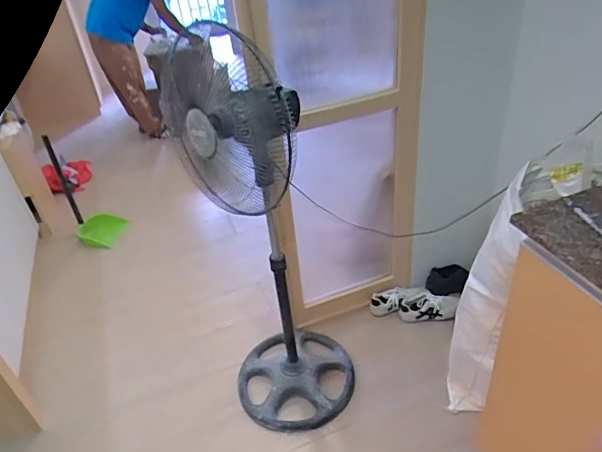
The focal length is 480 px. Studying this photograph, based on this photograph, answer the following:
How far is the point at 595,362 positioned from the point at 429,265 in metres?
1.011

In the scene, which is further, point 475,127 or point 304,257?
point 304,257

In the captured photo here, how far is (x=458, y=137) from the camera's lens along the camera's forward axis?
115.9 cm

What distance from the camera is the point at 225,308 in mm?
1968

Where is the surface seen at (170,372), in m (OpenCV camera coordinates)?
(-0.475, 0.534, 1.738)

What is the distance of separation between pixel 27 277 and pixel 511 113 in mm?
1836

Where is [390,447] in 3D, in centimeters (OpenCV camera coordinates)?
(27.8, 68.4, 147.1)

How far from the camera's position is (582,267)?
30.60 inches

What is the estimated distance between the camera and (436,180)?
4.637 feet

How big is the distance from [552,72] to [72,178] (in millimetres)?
2330

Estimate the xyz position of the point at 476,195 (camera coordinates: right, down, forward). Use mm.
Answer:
(517, -89, 1405)

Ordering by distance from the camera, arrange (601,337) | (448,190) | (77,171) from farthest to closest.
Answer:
(77,171), (448,190), (601,337)

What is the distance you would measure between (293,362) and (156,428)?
484 mm

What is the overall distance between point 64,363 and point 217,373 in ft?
1.748

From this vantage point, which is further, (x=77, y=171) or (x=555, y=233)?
(x=77, y=171)

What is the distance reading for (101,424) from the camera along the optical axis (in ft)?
4.995

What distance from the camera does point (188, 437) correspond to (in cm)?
150.3

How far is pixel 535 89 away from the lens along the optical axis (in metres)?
0.899

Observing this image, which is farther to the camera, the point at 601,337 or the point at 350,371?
the point at 350,371

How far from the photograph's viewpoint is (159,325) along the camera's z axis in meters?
1.815

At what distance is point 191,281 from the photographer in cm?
196.1

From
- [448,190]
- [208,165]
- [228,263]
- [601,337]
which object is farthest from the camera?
[228,263]

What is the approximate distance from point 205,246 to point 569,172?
1522 mm
